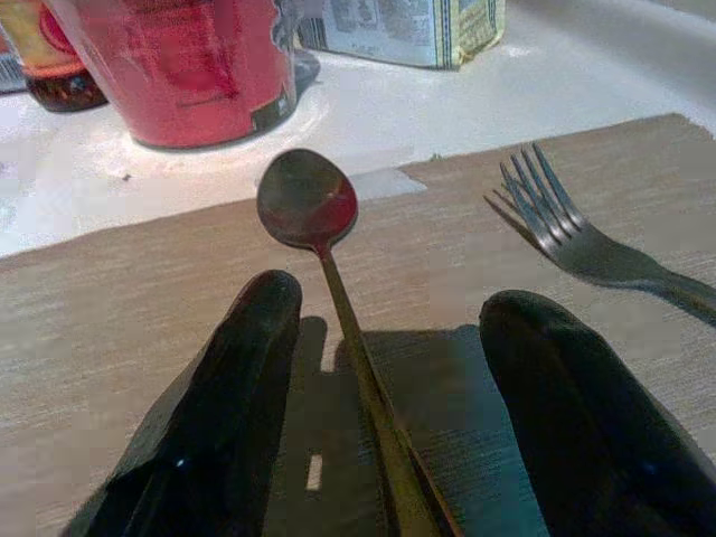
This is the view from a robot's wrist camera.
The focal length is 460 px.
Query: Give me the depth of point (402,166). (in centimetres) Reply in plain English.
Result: The estimated depth of point (402,166) from the camera is 21 cm.
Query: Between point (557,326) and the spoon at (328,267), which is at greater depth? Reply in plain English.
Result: Of point (557,326) and the spoon at (328,267), the more remote from the camera is the spoon at (328,267).
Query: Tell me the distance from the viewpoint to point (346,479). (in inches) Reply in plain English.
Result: Relative to the camera, point (346,479) sits at a depth of 5 in.
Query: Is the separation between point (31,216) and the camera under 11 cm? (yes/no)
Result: no
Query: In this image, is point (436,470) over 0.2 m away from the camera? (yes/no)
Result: no
